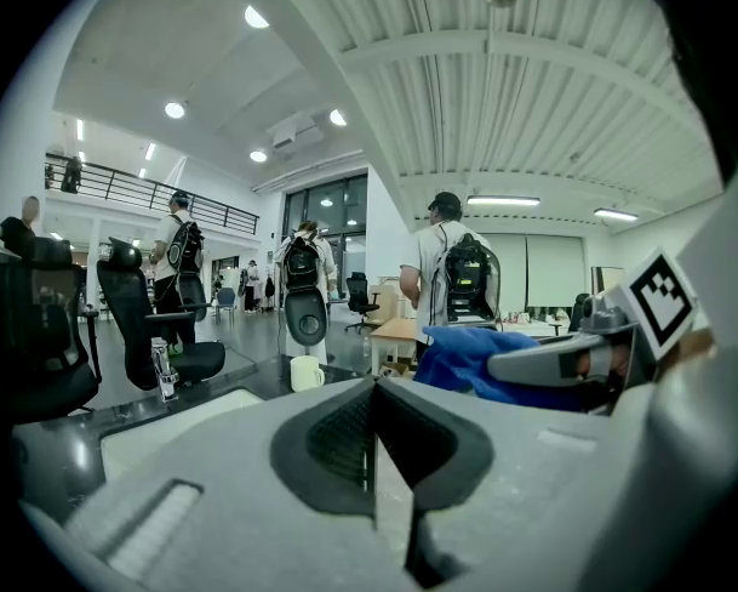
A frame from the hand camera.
1. Compare the depth of the cloth located at <473, 356> and the mug located at <307, 374>. Which is farther? Answer in a sentence.
The mug is more distant.
2. Depth reading at the surface at <286, 221>? Report lengths in metres. Answer in a sentence.
It's about 6.3 metres away.
3. what is distance between the mug located at <307, 374> and the cloth located at <473, 356>
Report lengths in metres. Tell me briefly.
About 0.5 metres, straight-line.
4. Tell me how far into the scene the surface at <230, 386> sits, measured from the camera. Report lengths in metres. Tell me briefly.
0.5 metres from the camera.
5. Verify: the surface at <504, 200> has smaller depth from the camera than the surface at <227, 169>. Answer yes or no.
yes
6. which one closer to camera, the surface at <224, 189> or the surface at <430, 379>? Tell me briefly.
Looks like the surface at <430, 379>.
7. Distance of the surface at <354, 297> from the lens? Report lengths in metres. Tell me briefly.
3.8 metres or so.
